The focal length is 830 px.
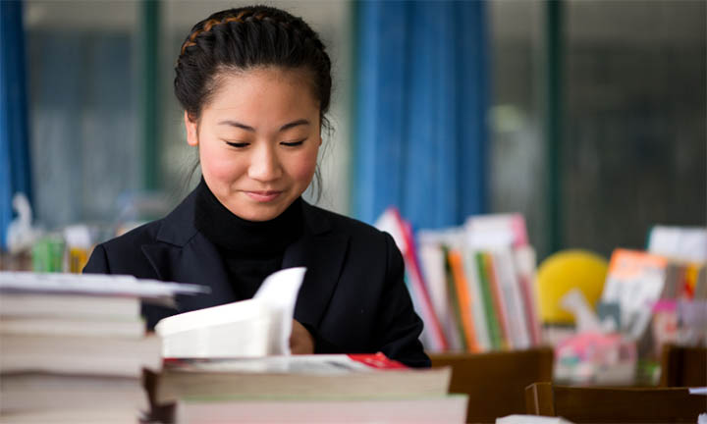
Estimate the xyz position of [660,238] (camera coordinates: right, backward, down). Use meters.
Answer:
(1.06, -2.87, 0.09)

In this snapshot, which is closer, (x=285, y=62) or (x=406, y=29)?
(x=285, y=62)

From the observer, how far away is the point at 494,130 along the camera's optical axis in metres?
5.98

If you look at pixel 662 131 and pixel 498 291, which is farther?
pixel 662 131

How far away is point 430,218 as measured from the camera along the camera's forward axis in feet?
17.2

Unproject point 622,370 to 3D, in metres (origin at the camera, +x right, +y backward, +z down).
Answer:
(0.78, -2.42, 0.46)

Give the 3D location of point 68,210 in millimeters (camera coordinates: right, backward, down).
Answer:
(-1872, -5434, -10)

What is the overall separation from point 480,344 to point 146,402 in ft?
6.08

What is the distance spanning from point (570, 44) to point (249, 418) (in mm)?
5860

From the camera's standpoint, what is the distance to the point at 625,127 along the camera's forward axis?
608 centimetres

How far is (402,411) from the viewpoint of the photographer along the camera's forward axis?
0.65 metres

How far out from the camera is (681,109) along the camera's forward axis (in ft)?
19.9

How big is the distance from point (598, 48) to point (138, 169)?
3418mm

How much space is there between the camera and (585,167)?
6.07 metres

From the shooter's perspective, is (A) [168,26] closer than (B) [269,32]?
No

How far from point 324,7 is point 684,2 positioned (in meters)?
2.72

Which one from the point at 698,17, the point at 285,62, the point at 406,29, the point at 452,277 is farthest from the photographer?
the point at 698,17

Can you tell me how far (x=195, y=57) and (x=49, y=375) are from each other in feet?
2.40

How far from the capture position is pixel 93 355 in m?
0.64

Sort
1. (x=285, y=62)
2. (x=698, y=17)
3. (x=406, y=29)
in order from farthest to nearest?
(x=698, y=17), (x=406, y=29), (x=285, y=62)

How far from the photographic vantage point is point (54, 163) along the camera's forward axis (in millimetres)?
5367

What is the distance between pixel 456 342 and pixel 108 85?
12.5ft

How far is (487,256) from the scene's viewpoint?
239 cm
